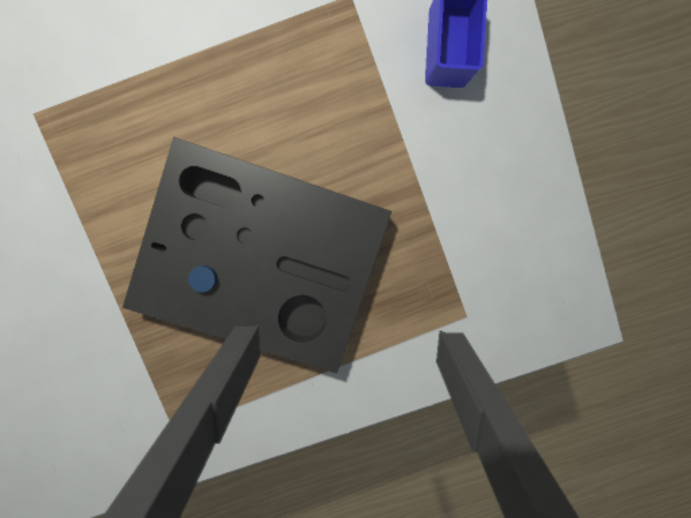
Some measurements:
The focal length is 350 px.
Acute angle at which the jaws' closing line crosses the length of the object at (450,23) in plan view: 89°
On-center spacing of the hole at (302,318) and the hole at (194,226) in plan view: 111mm
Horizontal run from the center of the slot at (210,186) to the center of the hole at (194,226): 34mm
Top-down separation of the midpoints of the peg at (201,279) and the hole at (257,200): 74mm
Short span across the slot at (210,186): 24mm
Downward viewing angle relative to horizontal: 85°
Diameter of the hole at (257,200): 10mm
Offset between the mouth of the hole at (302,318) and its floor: 18mm
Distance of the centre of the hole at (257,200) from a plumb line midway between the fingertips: 88mm
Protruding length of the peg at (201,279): 7mm
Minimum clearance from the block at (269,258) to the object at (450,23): 115mm
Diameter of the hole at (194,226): 21mm
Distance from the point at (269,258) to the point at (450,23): 249mm
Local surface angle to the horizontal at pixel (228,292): 0°
